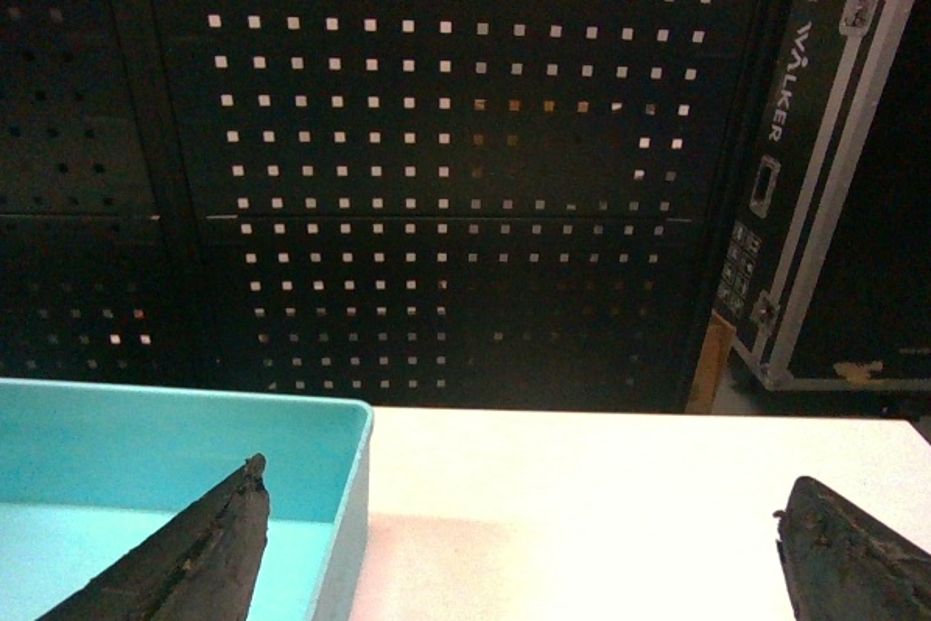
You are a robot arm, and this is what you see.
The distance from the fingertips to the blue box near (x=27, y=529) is 0.448 m.
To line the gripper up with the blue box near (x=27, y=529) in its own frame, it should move 0.307 m left and 0.244 m down.
